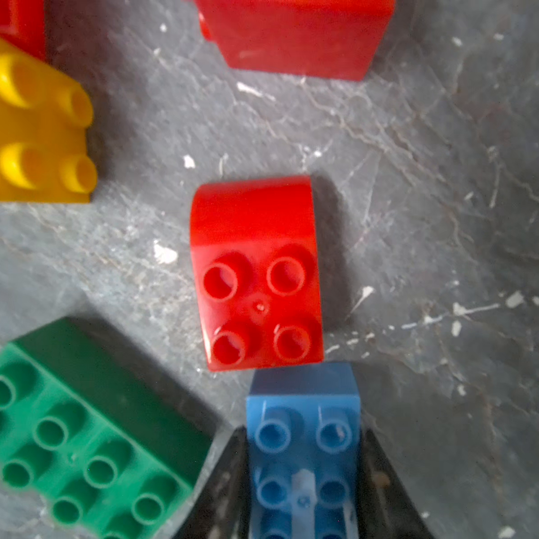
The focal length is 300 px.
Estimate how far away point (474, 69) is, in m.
0.086
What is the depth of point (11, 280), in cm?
9.5
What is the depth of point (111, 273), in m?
0.095
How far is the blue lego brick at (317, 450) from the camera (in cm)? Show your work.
Physical size ≈ 3.0 cm
Opposite edges: (249, 450), (358, 450)
Size in pixels = 358 - 249 = 109 px
Distance = focal length · physical size / size in pixels = 300 · 3.0 / 109 = 8.3 cm
